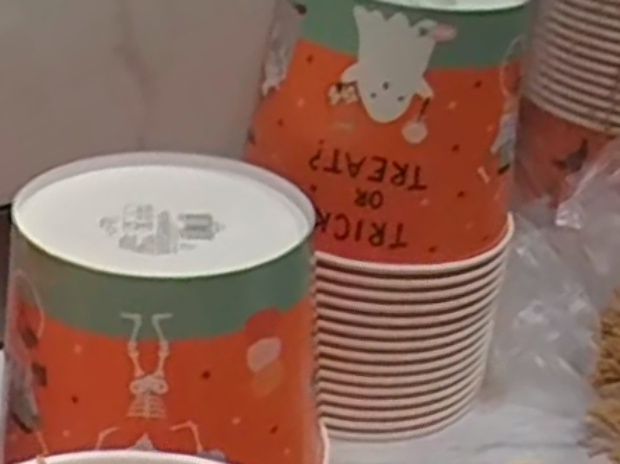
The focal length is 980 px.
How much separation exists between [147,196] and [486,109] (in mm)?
175

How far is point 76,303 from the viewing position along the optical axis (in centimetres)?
40.4

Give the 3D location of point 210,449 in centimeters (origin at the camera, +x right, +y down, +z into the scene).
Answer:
(-4.1, 9.1, 40.7)

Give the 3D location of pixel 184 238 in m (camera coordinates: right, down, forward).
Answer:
(-0.055, 0.003, 0.434)

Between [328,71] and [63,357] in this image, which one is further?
[328,71]

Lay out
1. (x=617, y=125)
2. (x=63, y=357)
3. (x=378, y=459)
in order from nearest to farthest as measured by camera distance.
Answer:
(x=63, y=357), (x=378, y=459), (x=617, y=125)

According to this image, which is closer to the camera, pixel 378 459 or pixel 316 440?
pixel 316 440

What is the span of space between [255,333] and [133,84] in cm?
24.3

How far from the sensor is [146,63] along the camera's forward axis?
1.949ft

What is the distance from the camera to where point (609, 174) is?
25.93 inches

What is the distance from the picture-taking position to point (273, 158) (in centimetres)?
52.1

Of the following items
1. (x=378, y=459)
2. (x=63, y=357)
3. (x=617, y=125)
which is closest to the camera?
(x=63, y=357)

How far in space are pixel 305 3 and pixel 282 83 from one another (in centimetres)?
4.4

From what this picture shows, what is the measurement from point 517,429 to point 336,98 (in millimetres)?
234

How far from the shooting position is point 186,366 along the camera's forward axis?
1.298 ft

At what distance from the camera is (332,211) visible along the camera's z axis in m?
0.51

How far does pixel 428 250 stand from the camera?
519mm

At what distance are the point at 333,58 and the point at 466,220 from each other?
11.1 centimetres

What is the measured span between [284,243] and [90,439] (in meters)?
0.12

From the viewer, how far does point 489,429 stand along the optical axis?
0.58m

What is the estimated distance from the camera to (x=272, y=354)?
1.362 ft

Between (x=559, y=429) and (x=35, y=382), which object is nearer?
(x=35, y=382)

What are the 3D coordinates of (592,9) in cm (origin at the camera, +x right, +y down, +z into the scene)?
(19.1, -15.0, 66.8)
